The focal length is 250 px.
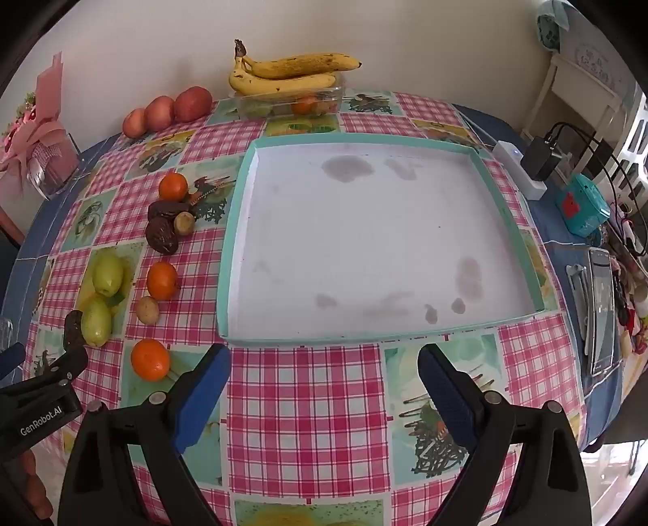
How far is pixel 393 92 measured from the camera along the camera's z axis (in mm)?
406

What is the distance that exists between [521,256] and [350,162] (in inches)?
9.00

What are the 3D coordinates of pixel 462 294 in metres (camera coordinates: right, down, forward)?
(0.132, 0.016, 0.209)

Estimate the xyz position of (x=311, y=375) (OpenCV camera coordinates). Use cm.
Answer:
(-0.9, 7.6, 18.4)

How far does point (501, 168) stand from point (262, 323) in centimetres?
40.7

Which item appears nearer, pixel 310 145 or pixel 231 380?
pixel 231 380

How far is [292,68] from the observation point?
0.30m

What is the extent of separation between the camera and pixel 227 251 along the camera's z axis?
200mm

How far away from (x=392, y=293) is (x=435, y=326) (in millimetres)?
49

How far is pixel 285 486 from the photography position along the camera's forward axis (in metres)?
0.14

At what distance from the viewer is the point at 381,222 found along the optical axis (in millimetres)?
241

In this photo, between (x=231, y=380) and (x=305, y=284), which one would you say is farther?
(x=305, y=284)

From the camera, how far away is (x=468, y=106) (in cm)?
41.7

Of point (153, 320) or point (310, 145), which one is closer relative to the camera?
point (153, 320)

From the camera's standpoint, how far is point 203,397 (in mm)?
76

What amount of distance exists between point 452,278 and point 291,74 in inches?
15.52

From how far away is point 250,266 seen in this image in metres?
0.22

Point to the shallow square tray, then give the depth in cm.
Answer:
(234, 259), 21.4 cm
